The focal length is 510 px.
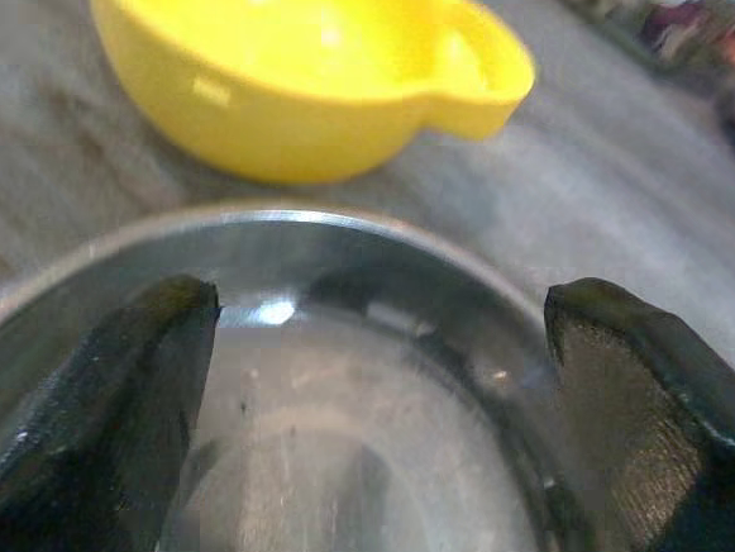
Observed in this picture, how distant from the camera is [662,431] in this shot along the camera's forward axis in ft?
0.209

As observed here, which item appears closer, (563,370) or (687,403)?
(687,403)

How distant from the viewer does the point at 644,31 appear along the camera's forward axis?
27.5cm

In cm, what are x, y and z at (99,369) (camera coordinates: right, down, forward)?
(-3.3, 1.2, 6.3)

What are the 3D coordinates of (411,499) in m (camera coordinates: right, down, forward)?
(0.010, 0.052, 0.119)

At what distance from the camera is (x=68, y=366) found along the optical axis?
0.065 meters

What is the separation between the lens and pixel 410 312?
140mm

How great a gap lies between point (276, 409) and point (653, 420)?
3.14 inches

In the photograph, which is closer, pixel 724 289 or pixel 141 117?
pixel 141 117

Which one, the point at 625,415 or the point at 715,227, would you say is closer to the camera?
the point at 625,415

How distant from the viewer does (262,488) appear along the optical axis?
109 mm

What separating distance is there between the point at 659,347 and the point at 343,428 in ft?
0.244

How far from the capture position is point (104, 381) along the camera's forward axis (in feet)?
0.200

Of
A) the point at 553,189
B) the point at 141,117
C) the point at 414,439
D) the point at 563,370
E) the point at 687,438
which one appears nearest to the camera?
the point at 687,438

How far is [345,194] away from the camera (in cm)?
16.2

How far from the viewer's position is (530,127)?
21.1 cm

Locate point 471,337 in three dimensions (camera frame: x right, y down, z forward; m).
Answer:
(0.027, 0.016, 0.137)

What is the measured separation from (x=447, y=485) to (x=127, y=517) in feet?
0.261

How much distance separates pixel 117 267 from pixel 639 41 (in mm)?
277

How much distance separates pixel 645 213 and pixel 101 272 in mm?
195

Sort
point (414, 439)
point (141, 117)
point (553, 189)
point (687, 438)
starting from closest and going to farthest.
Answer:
point (687, 438) → point (414, 439) → point (141, 117) → point (553, 189)

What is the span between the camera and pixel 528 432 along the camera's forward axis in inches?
5.06

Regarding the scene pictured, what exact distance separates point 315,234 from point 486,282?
4.7 cm
